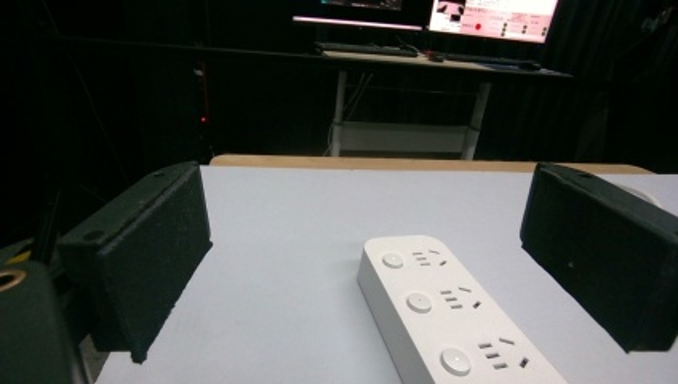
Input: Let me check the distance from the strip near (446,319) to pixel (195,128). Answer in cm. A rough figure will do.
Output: ~140 centimeters
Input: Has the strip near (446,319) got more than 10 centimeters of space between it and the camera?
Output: Yes
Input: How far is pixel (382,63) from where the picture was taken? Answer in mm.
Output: ~1254 millimeters
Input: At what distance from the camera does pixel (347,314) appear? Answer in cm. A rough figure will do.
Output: ~24 centimeters
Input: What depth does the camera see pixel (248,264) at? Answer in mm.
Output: ~281 millimeters
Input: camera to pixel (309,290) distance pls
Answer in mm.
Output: ~261 millimeters
